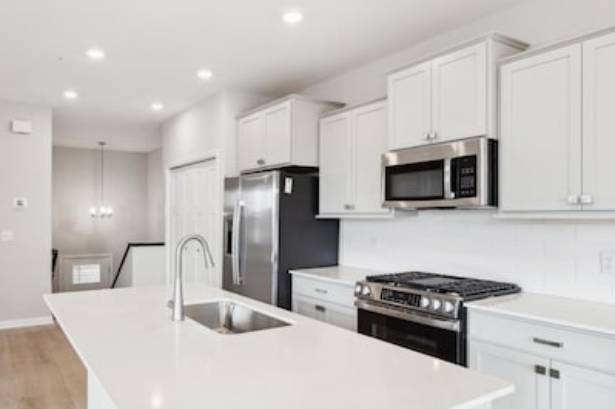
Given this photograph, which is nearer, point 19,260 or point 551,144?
point 551,144

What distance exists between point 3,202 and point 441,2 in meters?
4.88

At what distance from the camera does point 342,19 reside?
3.23 metres

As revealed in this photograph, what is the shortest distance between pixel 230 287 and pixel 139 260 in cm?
229

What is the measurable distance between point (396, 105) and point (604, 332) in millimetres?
1830

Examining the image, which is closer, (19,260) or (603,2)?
(603,2)

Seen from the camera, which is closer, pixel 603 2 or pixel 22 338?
pixel 603 2

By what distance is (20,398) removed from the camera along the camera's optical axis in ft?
9.92

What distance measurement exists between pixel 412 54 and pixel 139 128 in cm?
443

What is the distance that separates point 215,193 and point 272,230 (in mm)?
1285

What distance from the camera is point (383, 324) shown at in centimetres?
298

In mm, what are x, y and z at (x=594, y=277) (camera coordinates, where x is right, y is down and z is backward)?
(1513, 401, -2728)

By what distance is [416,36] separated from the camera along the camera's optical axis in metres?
3.57

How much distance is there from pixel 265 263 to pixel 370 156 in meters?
1.22

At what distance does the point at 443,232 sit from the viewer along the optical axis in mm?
3487

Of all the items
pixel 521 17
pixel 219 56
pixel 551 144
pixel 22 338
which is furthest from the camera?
pixel 22 338

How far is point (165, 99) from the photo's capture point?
5.12 m

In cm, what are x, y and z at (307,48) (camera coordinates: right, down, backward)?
(-3, -122, -374)

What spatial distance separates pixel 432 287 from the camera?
9.21 ft

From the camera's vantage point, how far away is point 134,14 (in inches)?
117

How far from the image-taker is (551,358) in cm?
230

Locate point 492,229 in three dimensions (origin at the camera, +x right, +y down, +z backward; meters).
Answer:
(1.17, 0.17, -3.20)

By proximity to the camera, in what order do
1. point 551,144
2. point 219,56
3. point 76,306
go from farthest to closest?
point 219,56 > point 551,144 > point 76,306
